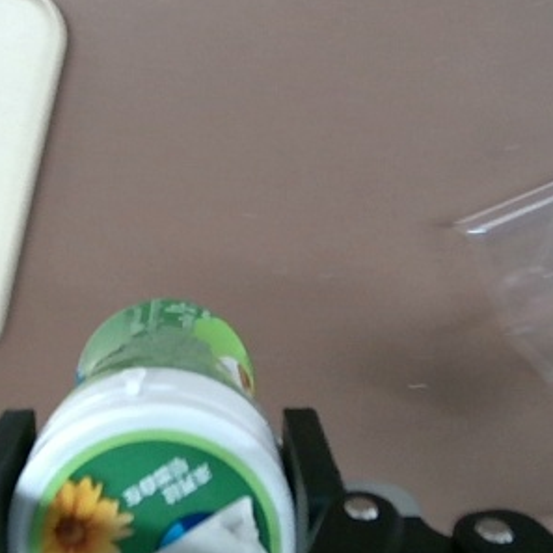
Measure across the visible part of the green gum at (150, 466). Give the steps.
True size: about 4.6 cm
Endpoints: (25, 466), (282, 466)
Apparent size = 282 - 25 = 257 px
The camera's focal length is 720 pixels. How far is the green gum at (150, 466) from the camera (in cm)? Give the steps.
Depth = focal length * true size / apparent size = 720 * 4.6 / 257 = 12.9 cm
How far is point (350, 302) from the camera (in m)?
0.512
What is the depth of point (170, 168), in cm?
50.2
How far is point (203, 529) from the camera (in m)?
0.128
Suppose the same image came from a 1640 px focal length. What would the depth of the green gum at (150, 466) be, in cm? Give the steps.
Depth = focal length * true size / apparent size = 1640 * 4.6 / 257 = 29.4 cm
